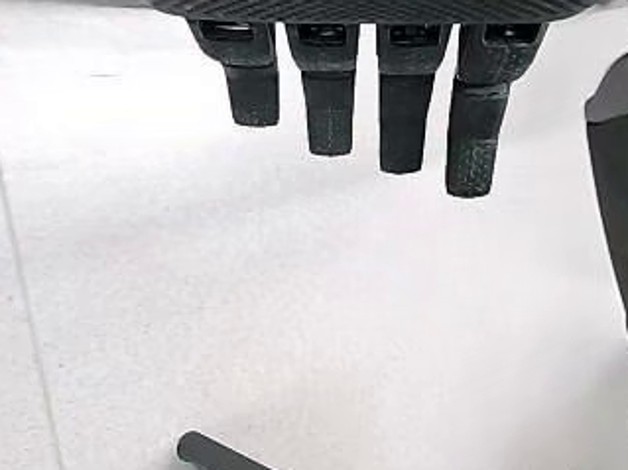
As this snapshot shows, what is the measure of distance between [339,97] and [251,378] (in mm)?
679

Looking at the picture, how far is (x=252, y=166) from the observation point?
789mm

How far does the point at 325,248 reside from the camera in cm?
88.1

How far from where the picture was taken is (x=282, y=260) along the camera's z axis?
82.7 cm

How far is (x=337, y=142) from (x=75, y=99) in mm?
540

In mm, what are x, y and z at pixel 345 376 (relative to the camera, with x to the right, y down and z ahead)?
(50, 213, 910)

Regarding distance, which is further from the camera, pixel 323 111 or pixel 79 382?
pixel 79 382

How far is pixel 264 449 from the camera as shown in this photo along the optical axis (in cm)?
80.8

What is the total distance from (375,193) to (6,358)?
557 millimetres

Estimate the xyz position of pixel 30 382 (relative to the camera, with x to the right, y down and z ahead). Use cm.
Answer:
(-27.5, 14.3, 61.5)

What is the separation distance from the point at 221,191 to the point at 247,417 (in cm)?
29.3

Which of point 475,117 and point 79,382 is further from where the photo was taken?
point 79,382

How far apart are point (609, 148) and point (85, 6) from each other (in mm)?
673

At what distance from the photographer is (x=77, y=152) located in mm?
639

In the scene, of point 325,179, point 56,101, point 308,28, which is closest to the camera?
point 308,28

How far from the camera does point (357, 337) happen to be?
0.927 metres

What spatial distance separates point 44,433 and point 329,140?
22.46 inches

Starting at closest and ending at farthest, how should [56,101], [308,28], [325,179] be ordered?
[308,28] < [56,101] < [325,179]

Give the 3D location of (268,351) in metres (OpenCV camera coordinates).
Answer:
(-0.058, 0.154, 0.812)

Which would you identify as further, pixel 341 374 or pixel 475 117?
pixel 341 374

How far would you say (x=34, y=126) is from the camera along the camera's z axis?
60.9 cm

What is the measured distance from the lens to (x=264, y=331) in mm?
807

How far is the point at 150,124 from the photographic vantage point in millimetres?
691
